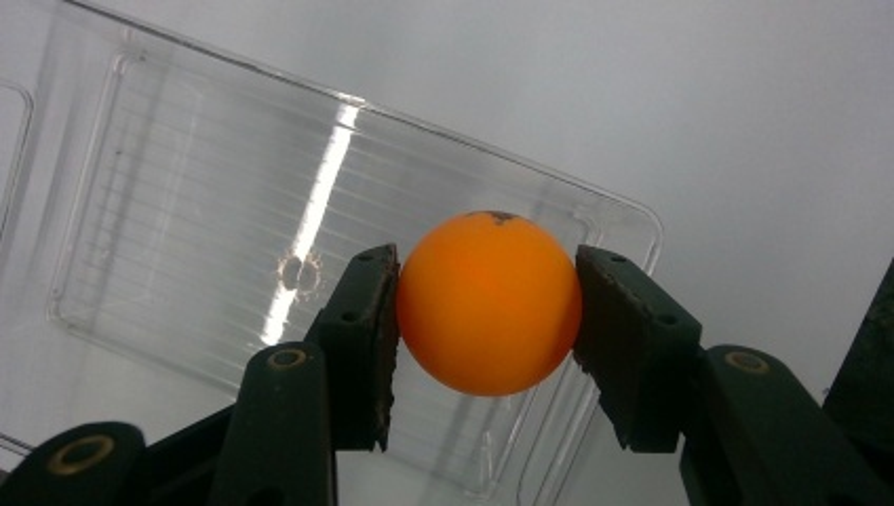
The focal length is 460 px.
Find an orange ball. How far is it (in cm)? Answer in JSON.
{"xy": [488, 304], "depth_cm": 7.7}
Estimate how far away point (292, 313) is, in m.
0.239
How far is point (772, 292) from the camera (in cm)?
21.4
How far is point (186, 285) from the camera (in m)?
0.244
